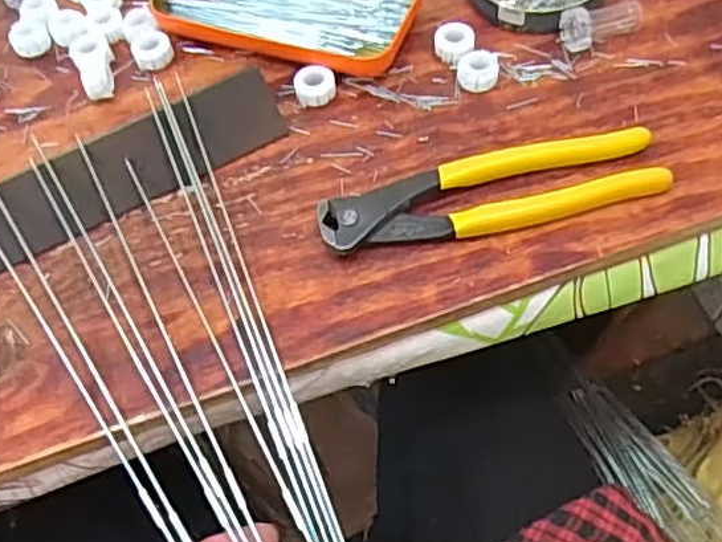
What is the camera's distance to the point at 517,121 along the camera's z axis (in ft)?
1.297

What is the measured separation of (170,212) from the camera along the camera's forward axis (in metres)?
0.383

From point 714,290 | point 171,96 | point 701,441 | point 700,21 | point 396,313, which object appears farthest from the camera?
point 714,290

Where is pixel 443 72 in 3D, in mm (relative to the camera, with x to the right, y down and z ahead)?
(45, -109, 415)

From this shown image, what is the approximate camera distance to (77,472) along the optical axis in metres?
0.349

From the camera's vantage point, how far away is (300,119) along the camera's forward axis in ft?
1.329

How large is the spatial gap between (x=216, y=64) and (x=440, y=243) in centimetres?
17.5

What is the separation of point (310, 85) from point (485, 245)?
129 millimetres

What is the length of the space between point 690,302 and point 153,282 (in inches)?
38.78

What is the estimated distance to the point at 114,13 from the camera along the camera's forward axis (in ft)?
1.457

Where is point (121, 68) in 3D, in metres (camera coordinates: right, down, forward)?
(-0.136, -0.115, 0.432)

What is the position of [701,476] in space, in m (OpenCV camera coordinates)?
(0.420, 0.253, 0.931)

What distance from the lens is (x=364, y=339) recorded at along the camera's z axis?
34.2cm

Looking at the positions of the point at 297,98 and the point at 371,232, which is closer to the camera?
the point at 371,232

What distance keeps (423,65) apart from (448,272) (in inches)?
5.18

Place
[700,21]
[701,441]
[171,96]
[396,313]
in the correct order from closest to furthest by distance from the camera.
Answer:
1. [396,313]
2. [171,96]
3. [700,21]
4. [701,441]

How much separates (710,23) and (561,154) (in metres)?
0.133

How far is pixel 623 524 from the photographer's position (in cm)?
41.9

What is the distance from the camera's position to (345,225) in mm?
354

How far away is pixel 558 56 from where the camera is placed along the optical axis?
0.413m

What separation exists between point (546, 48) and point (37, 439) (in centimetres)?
32.2

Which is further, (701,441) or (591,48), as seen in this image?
(701,441)
